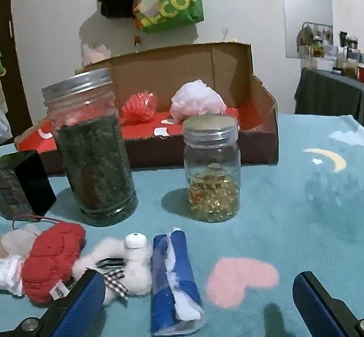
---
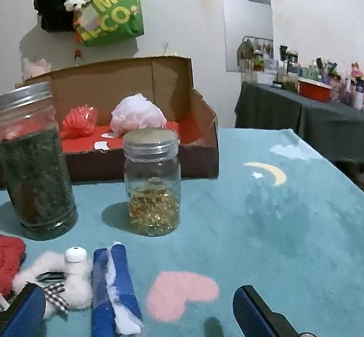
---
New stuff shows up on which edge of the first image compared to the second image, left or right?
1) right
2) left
2)
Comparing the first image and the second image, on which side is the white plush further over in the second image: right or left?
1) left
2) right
1)
